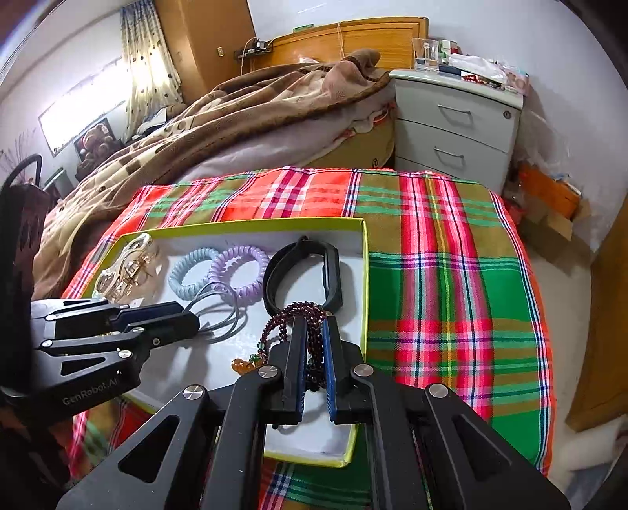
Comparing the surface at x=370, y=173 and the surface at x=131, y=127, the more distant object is the surface at x=131, y=127.
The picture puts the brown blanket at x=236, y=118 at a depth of 19 inches.
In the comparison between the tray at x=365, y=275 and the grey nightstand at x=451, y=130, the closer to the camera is the tray.
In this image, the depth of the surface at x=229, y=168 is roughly 19 inches.
